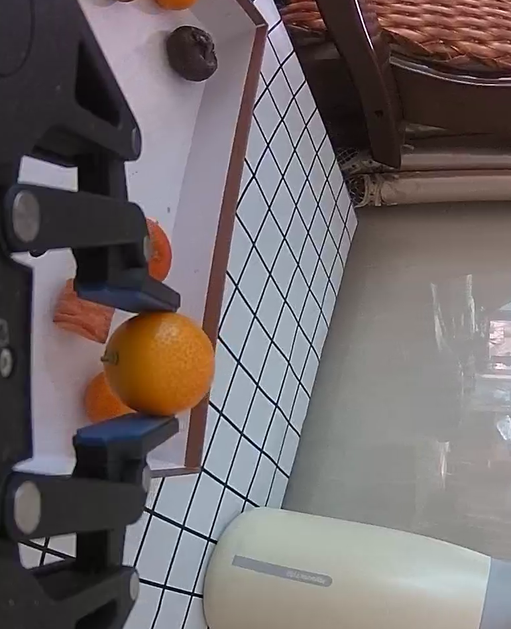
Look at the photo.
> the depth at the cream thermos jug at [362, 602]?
0.300 meters
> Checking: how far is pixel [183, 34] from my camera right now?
0.300 meters
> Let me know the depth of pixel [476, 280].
0.601 meters
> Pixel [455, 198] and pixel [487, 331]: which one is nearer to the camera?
pixel [487, 331]
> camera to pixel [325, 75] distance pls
0.606 meters
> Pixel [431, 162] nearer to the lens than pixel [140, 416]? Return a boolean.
false
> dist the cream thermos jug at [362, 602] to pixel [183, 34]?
0.412 meters
